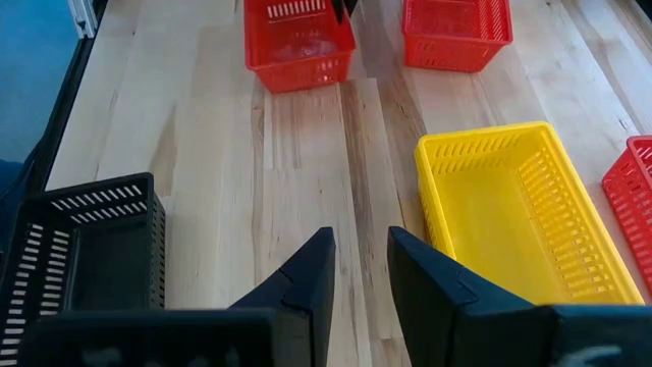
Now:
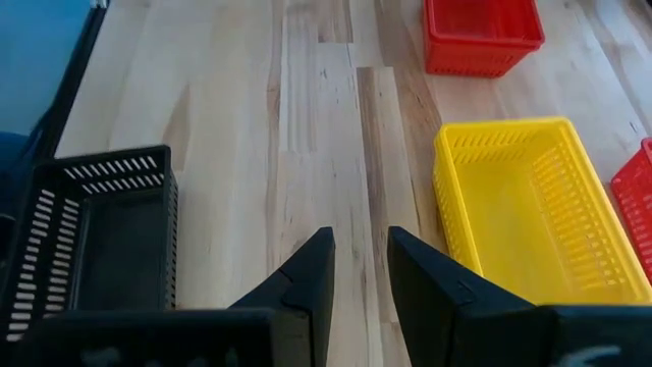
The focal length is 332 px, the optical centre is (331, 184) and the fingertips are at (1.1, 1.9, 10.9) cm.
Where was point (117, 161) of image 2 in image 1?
[102, 191]
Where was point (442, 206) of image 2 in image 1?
[428, 218]
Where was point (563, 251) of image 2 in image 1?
[553, 257]
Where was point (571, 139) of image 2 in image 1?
[552, 143]
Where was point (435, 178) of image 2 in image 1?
[419, 189]
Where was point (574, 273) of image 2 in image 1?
[563, 278]
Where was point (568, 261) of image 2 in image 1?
[558, 267]
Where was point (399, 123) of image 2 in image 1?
[384, 134]
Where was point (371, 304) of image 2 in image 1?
[360, 321]
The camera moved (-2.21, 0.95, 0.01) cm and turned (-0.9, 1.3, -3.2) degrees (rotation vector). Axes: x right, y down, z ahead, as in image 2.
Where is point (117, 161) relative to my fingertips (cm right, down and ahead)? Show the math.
In image 1: (102, 191)
Lens distortion: small
Without the rotation = (102, 191) rotated by (0.9, -1.3, 3.2) degrees = (91, 173)
Parallax in x = 91 − 117 = -26 px
Pixels from centre = 91 − 331 = -240 px
Depth = (focal length × move right − pixels from centre × move ahead) / parallax = (332 × (-2.21) − (-240) × 0.01) / (-26) = (-733.72 − (-2.4)) / (-26) = -731.32 / (-26) = 28.1 cm
Right of the camera ≈ -18.3 cm
Down from the camera ≈ -2.0 cm
From the fingertips = (right, down, depth) − fingertips = (-18.3, -2.0, 28.1) − (1.1, 1.9, 10.9) = (-19.4, -3.9, 17.2) cm
If I closed now, would that point be between the fingertips? no
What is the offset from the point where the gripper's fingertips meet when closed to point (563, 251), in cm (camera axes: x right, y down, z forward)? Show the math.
In image 1: (553, 257)
Lens distortion: small
Without the rotation = (553, 257) rotated by (0.9, -1.3, 3.2) degrees = (537, 262)
Parallax in x = 537 − 563 = -26 px
Pixels from centre = 537 − 331 = 206 px
Depth = (focal length × move right − pixels from centre × move ahead) / parallax = (332 × (-2.21) − 206 × 0.01) / (-26) = (-733.72 − 2.06) / (-26) = -735.78 / (-26) = 28.3 cm
Right of the camera ≈ 20.1 cm
Down from the camera ≈ 5.8 cm
From the fingertips = (right, down, depth) − fingertips = (20.1, 5.8, 28.3) − (1.1, 1.9, 10.9) = (19.0, 3.9, 17.4) cm
If I closed now, would that point be between the fingertips? no
